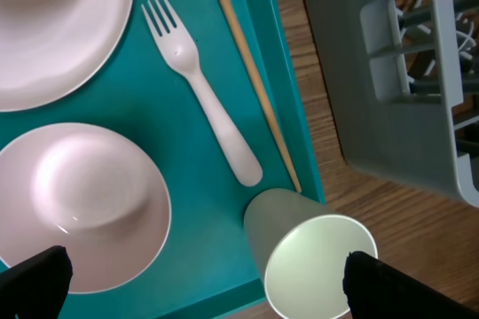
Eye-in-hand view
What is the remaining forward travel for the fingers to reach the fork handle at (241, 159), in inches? approx. 5.6 in
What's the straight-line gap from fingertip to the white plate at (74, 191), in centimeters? approx. 16.8 cm
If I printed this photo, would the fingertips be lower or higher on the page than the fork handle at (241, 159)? lower
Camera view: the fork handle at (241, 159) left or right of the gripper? right
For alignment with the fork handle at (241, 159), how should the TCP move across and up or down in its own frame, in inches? 1.1 in to the right / 1.2 in down
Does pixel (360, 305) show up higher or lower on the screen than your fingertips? lower
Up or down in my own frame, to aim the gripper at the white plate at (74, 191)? down
